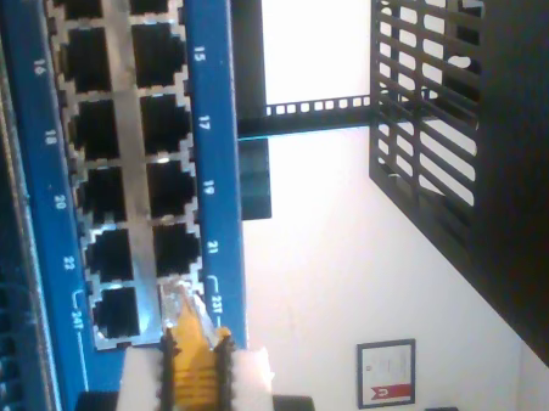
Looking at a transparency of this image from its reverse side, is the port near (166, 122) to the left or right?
Right.
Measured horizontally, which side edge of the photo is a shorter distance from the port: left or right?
Left.
